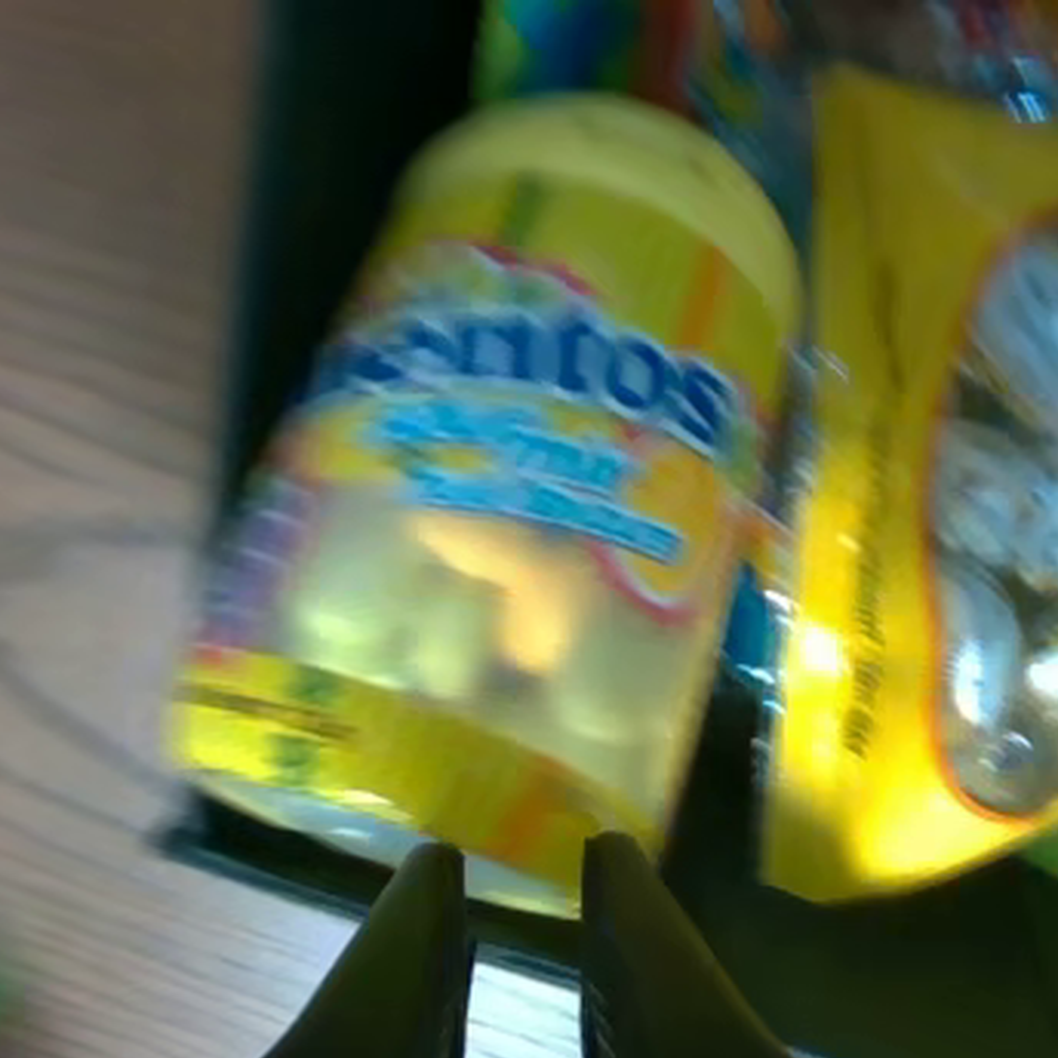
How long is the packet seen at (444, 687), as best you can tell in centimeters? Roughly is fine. 9 cm
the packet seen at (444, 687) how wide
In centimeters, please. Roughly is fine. 5 cm
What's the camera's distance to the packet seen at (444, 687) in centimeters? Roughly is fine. 10 cm
